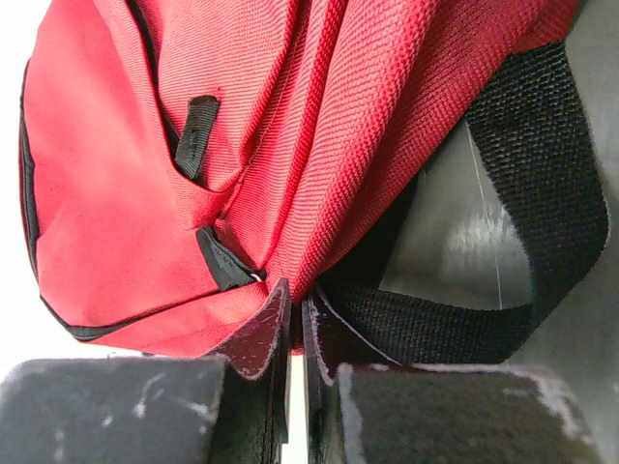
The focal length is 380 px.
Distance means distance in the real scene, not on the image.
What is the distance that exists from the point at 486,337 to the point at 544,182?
0.145ft

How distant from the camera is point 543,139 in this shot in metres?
0.091

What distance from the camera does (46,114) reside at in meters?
0.300

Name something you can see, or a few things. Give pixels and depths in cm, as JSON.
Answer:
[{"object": "black strap", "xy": [542, 193], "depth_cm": 9.1}]

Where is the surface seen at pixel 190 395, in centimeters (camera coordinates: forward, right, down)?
(3.2, -1.0, 1.4)

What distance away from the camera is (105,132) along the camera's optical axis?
0.819 feet

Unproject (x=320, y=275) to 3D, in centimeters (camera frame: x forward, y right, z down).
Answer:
(13.9, 0.4, 1.5)

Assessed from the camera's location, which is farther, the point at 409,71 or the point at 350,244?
the point at 350,244

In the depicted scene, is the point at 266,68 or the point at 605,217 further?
the point at 266,68

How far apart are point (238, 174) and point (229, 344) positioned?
87mm

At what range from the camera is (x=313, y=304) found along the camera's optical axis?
11.2 centimetres

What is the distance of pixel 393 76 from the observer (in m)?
0.083

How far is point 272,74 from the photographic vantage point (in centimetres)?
11.4

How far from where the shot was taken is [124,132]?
0.772ft

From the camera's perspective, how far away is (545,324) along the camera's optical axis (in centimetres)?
9.9

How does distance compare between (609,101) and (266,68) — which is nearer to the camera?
(609,101)

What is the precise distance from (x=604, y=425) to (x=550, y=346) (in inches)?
0.80

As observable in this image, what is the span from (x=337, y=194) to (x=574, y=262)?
0.060 metres
